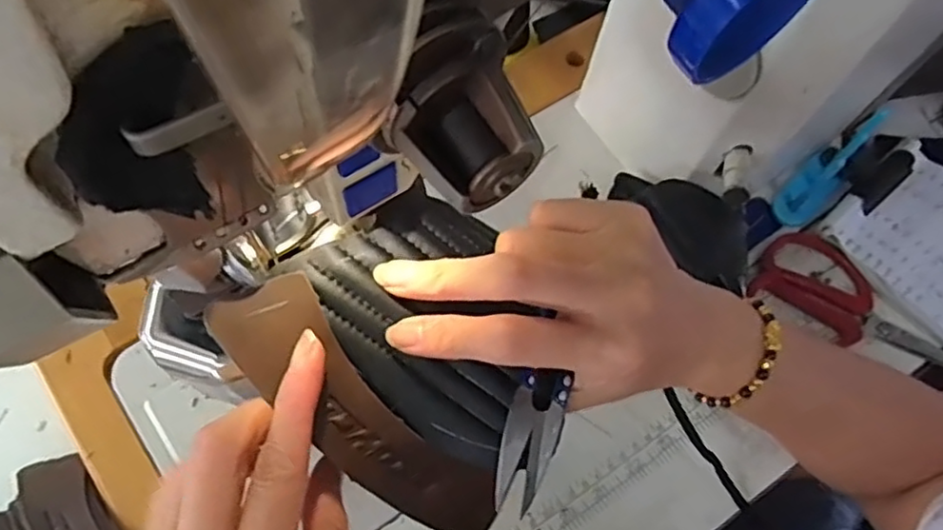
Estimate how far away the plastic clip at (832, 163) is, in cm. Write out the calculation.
Edges: (779, 222), (889, 112)
Physical size ~ 10.6 cm
Size in pixels = sqrt((889 - 779)**2 + (222 - 112)**2) = 156 px
Focal length ~ 650 px
Depth = focal length * physical size / size in pixels = 650 * 10.6 / 156 = 44.2 cm
